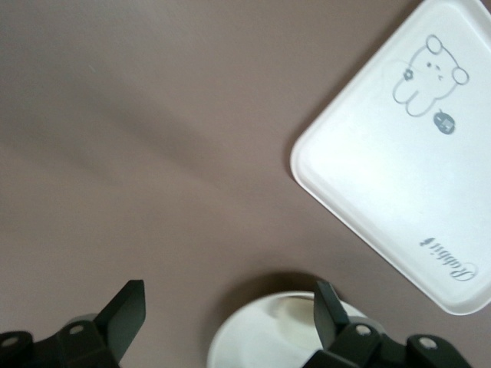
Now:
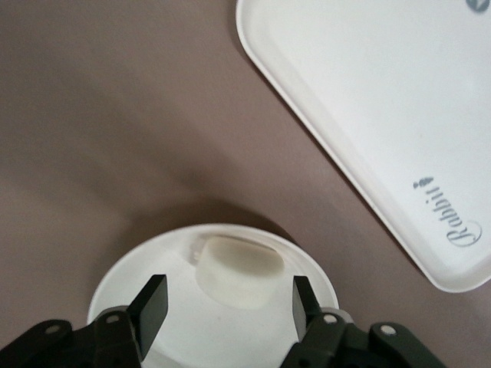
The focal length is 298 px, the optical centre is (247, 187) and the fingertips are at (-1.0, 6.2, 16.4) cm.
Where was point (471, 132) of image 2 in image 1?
[457, 205]
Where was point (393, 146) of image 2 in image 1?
[401, 222]
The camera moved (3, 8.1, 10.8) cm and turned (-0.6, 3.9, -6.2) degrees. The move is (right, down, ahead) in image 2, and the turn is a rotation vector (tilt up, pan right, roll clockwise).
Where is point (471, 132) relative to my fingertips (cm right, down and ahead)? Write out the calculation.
In image 1: (457, 205)
Lens distortion: small
Corrected for the turn = (457, 205) rotated by (0.6, -3.9, 6.2) degrees = (425, 222)
Disparity in y = 222 − 132 = 90 px
Pixels from centre = 222 − 187 = 35 px
Depth = (focal length × move down − pixels from centre × move ahead) ÷ disparity = (298 × 8.1 − 35 × 10.8) ÷ 90 = (2413.8 − 378) ÷ 90 = 2035.8 ÷ 90 = 22.6 cm
Right of the camera = (x − centre x) × depth ÷ focal length = (471 − 247) × 22.6 ÷ 298 = 17.0 cm
Down from the camera = (y − centre y) × depth ÷ focal length = (132 − 187) × 22.6 ÷ 298 = -4.2 cm
Offset = (right, down, depth) − fingertips = (17.0, -4.2, 22.6) − (-1.0, 6.2, 16.4) = (18.0, -10.4, 6.2) cm
Would the fingertips close on that exact spot? no
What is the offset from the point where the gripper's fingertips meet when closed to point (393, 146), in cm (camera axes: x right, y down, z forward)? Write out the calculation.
In image 1: (401, 222)
Lens distortion: small
Corrected for the turn = (401, 222) rotated by (0.6, -3.9, 6.2) degrees = (372, 233)
Disparity in y = 233 − 146 = 87 px
Pixels from centre = 233 − 187 = 46 px
Depth = (focal length × move down − pixels from centre × move ahead) ÷ disparity = (298 × 8.1 − 46 × 10.8) ÷ 87 = (2413.8 − 496.8) ÷ 87 = 1917 ÷ 87 = 22.0 cm
Right of the camera = (x − centre x) × depth ÷ focal length = (393 − 247) × 22.0 ÷ 298 = 10.8 cm
Down from the camera = (y − centre y) × depth ÷ focal length = (146 − 187) × 22.0 ÷ 298 = -3.0 cm
Offset = (right, down, depth) − fingertips = (10.8, -3.0, 22.0) − (-1.0, 6.2, 16.4) = (11.8, -9.2, 5.6) cm
Would the fingertips close on that exact spot? no
